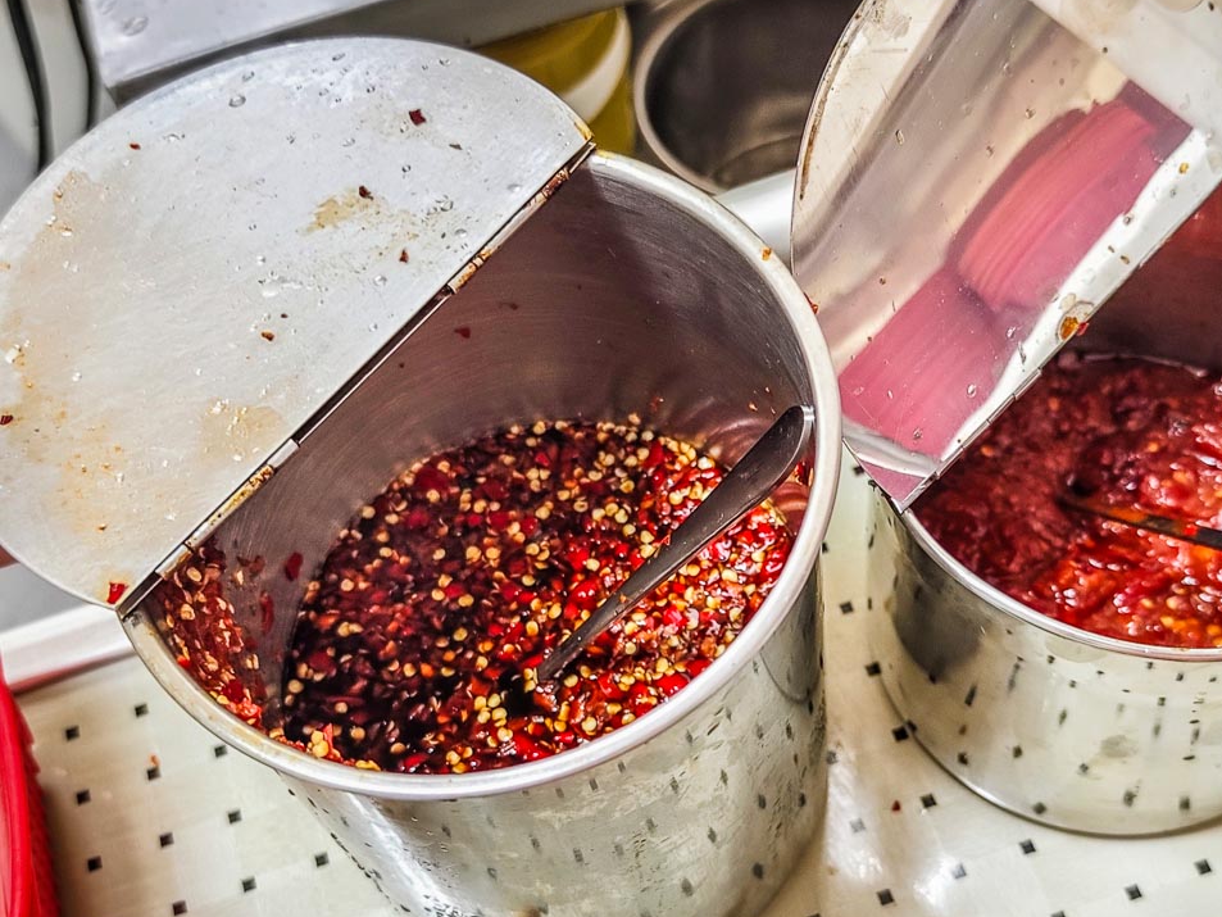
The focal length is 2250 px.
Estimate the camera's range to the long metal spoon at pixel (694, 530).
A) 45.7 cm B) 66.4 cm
A
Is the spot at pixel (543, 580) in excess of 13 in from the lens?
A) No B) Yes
B
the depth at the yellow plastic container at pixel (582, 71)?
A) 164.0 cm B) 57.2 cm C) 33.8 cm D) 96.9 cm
B
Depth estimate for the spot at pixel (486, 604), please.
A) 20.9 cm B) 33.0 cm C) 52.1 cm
C
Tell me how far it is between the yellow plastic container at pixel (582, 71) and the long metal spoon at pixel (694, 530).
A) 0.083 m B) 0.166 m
B
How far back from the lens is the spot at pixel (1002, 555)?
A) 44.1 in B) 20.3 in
B
